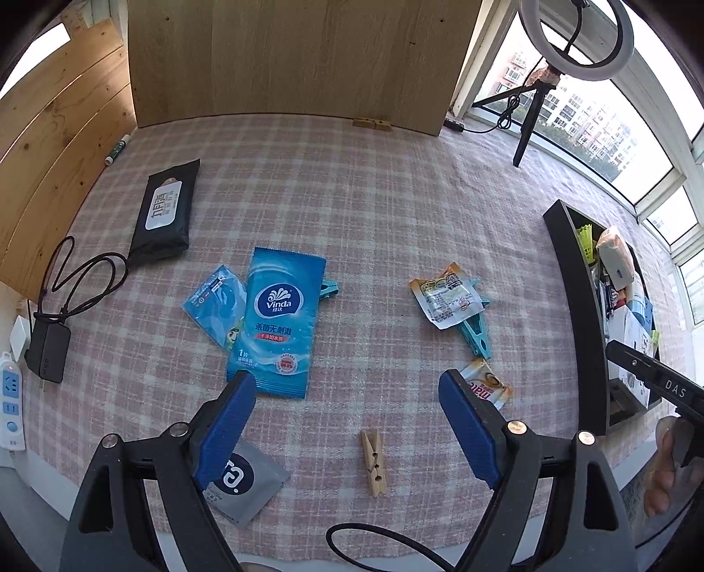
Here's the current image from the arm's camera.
To reach the horizontal middle of the picture, the smaller blue sachet located at (215, 304) must slide right.
To place the smaller blue sachet located at (215, 304) at the teal clip, the robot would have to move it horizontally to the right in the image.
Toward the snack wrapper located at (446, 299), the red-orange sachet located at (488, 383) needs a camera-frame move of 4.0 centimetres to the left, 8.0 centimetres up and 2.2 centimetres forward.
The vertical direction in the picture that takes the black wipes pack located at (163, 214) to the wooden clothespin is down.
In the photo, the red-orange sachet located at (488, 383) appears, relative to the wooden clothespin, more to the right.
Along the image's vertical axis, the smaller blue sachet located at (215, 304) is displaced from the grey sachet located at (240, 484) in this direction: up.
Considering only the image's vertical axis, the way the teal clip lies from the grey sachet located at (240, 484) is up.
